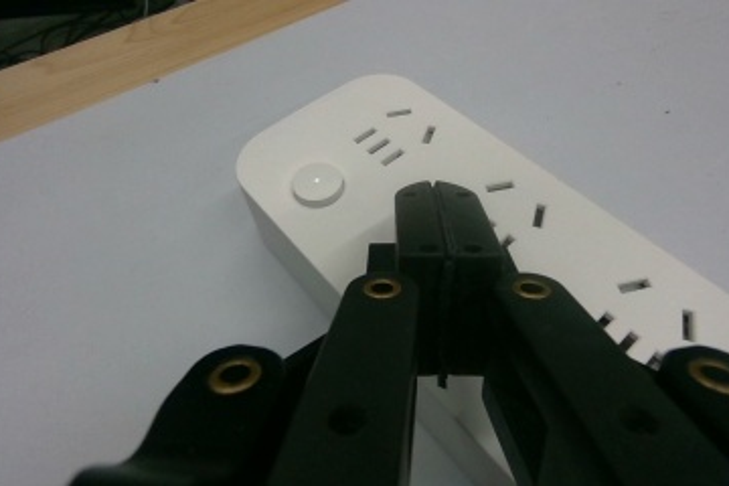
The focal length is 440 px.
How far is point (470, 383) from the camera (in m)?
0.087
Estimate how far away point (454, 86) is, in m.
0.197
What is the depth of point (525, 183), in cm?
12.2
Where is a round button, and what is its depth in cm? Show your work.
Location: (316, 185)
Edges: (292, 185), (343, 185)
Apparent span = 343 - 292 = 51 px
Physical span: about 1.4 cm
Depth = focal length * physical span / apparent span = 440 * 1.4 / 51 = 12.1 cm
